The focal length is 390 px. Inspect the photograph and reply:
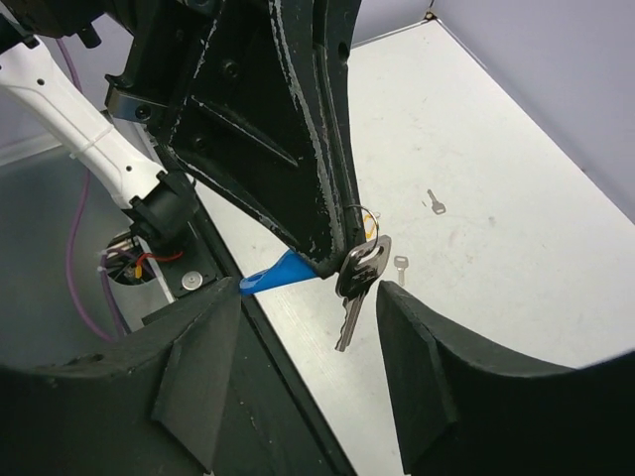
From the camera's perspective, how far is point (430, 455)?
8.4cm

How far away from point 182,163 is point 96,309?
20.15 inches

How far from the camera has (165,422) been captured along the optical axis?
7.2 centimetres

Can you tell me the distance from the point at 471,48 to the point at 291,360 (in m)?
0.82

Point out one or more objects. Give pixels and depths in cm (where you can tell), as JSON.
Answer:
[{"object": "thin wire keyring", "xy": [364, 213]}, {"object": "blue tag", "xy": [278, 274], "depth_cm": 14.2}, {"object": "keys", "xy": [357, 270], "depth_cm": 12.8}]

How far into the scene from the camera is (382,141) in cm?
76.1

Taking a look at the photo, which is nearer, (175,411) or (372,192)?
(175,411)

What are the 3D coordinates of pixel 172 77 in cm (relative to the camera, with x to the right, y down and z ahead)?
(-5.5, -6.1, 14.9)

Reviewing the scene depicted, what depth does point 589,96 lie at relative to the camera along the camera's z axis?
73.5cm

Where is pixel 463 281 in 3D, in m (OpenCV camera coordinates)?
(0.249, 0.075, 0.654)

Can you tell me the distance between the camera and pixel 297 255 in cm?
13.6

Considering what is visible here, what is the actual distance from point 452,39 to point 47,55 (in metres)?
0.84

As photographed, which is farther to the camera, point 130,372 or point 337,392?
point 337,392

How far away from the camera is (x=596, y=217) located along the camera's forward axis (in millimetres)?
745

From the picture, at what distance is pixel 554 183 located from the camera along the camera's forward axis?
76.8cm

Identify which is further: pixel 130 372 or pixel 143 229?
pixel 143 229

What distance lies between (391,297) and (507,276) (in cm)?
62.6

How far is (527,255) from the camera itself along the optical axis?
2.264 ft
